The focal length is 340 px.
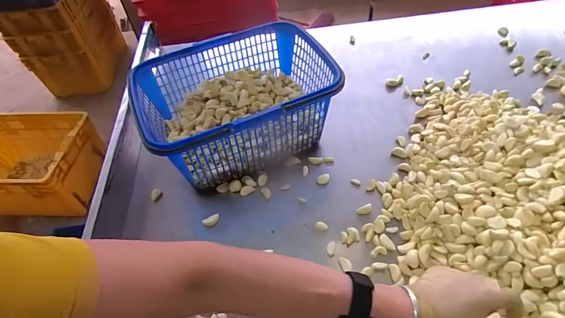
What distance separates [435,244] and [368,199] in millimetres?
126

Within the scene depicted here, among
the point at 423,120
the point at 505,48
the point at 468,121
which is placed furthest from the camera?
the point at 505,48

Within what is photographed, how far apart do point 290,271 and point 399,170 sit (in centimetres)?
35.3

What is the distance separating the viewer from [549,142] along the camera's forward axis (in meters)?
0.511

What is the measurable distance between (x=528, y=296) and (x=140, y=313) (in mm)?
452

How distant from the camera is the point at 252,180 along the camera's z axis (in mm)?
613

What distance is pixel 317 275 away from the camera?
345 mm

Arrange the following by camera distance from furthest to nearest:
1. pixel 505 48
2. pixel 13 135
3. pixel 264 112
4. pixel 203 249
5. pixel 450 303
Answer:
pixel 13 135 → pixel 505 48 → pixel 264 112 → pixel 450 303 → pixel 203 249

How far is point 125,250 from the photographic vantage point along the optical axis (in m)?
0.280

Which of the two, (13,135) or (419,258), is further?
(13,135)

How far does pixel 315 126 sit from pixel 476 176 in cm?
27.6

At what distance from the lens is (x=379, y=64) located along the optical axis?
830 mm

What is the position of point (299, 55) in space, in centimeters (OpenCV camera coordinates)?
(3.4, -20.9, 67.5)

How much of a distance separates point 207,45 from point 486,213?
0.550 meters

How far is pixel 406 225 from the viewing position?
1.768 ft

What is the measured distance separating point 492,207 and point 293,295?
1.119ft

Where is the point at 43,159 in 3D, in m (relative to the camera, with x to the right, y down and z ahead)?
(-1.312, 0.004, 1.840)

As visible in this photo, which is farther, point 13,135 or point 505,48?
point 13,135

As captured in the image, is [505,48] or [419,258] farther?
[505,48]

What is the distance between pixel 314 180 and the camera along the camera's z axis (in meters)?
0.616

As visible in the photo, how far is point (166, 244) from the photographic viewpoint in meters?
0.315

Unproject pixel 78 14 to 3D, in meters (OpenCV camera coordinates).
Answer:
(-1.274, -0.901, 2.096)

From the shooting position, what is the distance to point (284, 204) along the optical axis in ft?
1.931
